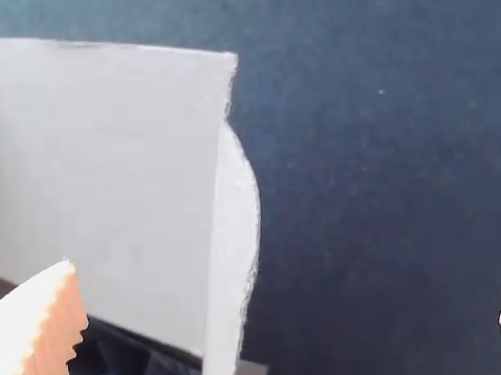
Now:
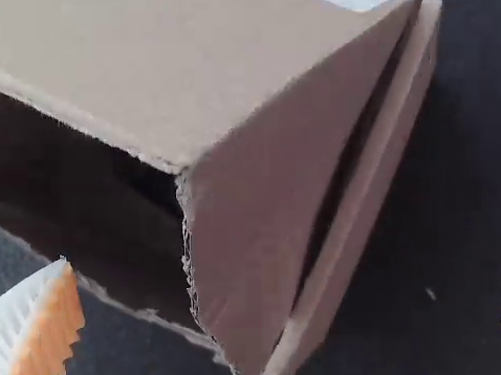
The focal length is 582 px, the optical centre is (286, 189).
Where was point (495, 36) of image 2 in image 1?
[318, 327]
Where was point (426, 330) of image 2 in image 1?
out of view
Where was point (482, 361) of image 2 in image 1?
out of view
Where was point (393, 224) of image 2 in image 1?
out of view
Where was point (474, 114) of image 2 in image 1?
out of view
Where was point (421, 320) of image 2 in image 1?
out of view
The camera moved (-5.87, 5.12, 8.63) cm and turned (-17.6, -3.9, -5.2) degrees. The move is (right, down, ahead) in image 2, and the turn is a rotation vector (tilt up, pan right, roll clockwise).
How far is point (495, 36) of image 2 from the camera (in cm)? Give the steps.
Match in image 1: (318, 327)
Lens distortion: too large to triangulate
Estimated depth ~ 24.3 cm
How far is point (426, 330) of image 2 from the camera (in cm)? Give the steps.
Match in image 1: out of view, so can't triangulate
Estimated depth ~ 24.7 cm
